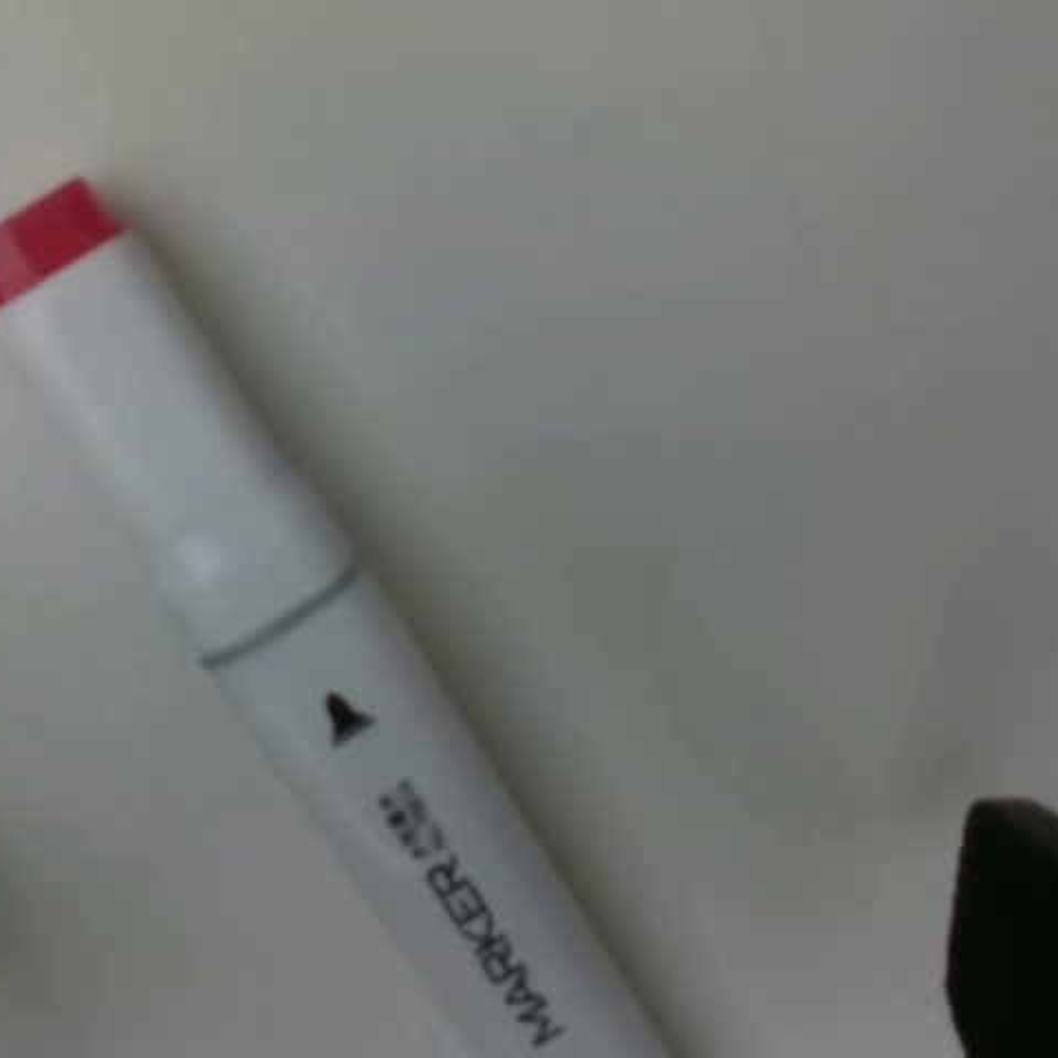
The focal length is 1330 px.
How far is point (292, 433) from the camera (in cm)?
11.6
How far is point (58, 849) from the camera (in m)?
0.122
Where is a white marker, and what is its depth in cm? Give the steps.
Location: (289, 640)
Endpoints: (234, 702), (388, 604)
Span in the image = sqrt((388 - 234)^2 + (702 - 604)^2) = 183 px
Physical span ≈ 1.5 cm
Depth = focal length * physical span / span in the image = 1330 * 1.5 / 183 = 10.9 cm
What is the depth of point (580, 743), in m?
0.130
